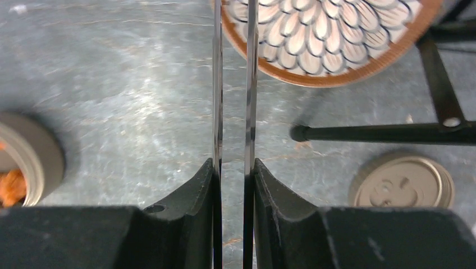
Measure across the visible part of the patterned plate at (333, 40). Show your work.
Real size ≈ 13.7 cm
Opposite edges: (259, 43), (412, 43)
Size in the image = 412 - 259 = 153 px
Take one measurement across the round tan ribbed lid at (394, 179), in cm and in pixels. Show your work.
Real size ≈ 10.9 cm
Opposite edges: (354, 179), (452, 180)
Size in the image = sqrt((452 - 354)^2 + (180 - 179)^2) = 98 px
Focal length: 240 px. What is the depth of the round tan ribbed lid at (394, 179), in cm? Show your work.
Distance from the camera = focal length * real size / size in the image = 240 * 10.9 / 98 = 26.7 cm
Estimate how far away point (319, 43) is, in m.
0.242
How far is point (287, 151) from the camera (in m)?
0.290
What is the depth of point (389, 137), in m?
0.161
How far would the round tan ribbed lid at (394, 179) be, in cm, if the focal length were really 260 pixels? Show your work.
Distance from the camera = focal length * real size / size in the image = 260 * 10.9 / 98 = 28.9 cm
